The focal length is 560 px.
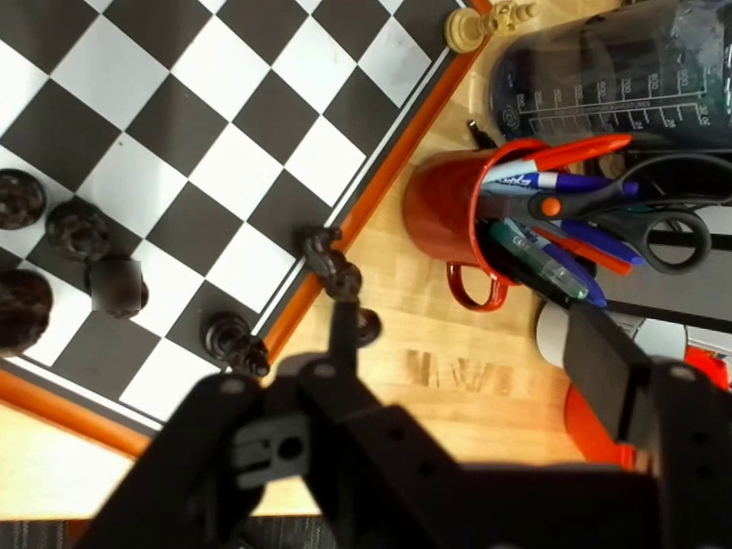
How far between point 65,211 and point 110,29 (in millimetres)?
96

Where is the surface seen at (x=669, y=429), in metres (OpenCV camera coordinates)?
(0.052, 0.027, 0.096)

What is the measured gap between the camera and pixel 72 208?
260 mm

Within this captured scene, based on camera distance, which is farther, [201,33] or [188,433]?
[201,33]

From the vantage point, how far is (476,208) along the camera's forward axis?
0.382 meters

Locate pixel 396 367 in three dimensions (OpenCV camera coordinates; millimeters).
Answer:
(22, 70, 416)

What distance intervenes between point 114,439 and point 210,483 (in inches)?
10.45

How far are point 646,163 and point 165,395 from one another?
309mm

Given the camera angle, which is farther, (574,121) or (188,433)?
(574,121)

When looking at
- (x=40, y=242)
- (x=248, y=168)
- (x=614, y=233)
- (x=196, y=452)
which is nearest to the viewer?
(x=196, y=452)

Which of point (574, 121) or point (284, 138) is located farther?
point (574, 121)

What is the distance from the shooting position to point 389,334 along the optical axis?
1.343ft

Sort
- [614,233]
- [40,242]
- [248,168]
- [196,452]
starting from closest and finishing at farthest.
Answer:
[196,452] → [40,242] → [248,168] → [614,233]

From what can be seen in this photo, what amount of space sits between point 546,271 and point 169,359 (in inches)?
9.05

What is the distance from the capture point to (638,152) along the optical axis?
0.352m

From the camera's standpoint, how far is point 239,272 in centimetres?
33.0

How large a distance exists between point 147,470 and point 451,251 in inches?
11.64

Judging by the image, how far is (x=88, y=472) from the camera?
0.323 metres

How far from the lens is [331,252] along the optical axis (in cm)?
34.3

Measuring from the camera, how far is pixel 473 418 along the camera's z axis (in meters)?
0.464

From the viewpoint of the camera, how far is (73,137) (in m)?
0.276

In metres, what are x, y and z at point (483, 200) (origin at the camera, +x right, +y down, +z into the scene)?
(0.079, -0.050, 0.379)

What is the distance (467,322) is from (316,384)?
340 mm
